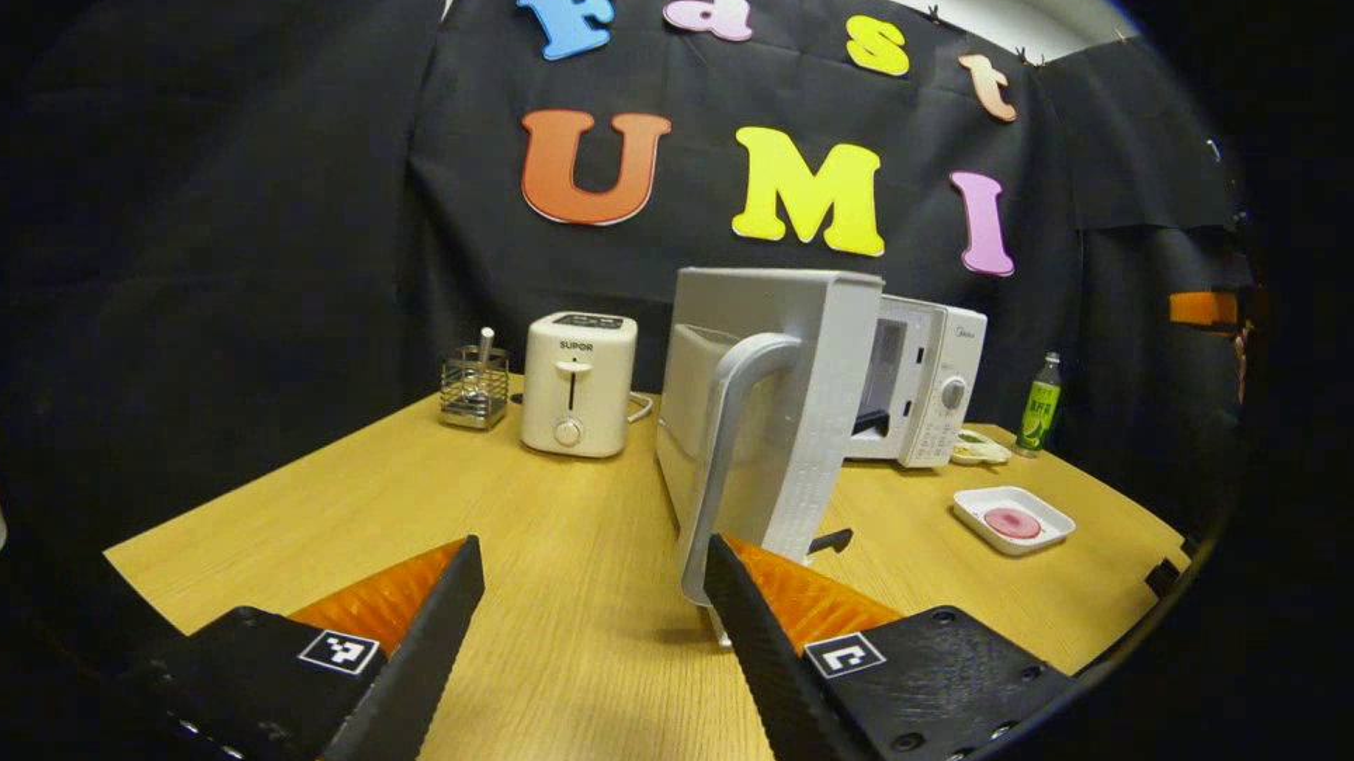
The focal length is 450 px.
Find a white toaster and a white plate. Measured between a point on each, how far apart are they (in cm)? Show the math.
White toaster: at (582, 343), depth: about 48.5 cm
White plate: at (975, 500), depth: about 38.3 cm
Gap in the image plane: about 52.2 cm
Depth gap = 48.5 - 38.3 = 10.2 cm
Distance = sqrt(gap in the image plane^2 + depth gap^2) = sqrt(52.2^2 + 10.2^2) = 53.2 cm
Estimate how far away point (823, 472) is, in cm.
17.8
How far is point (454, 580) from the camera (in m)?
0.111
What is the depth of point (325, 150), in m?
0.646
